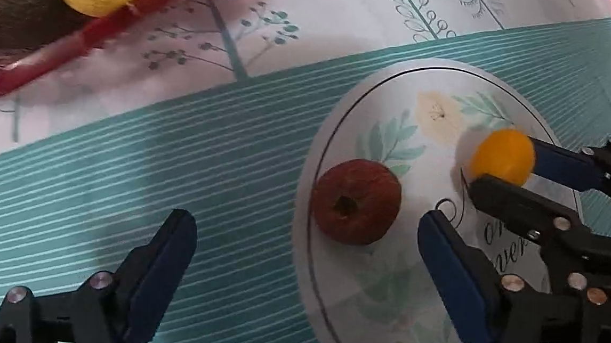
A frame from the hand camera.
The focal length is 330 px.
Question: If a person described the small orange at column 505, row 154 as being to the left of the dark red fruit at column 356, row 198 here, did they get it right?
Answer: no

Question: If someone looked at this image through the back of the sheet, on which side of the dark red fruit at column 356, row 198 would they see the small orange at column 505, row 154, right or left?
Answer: left

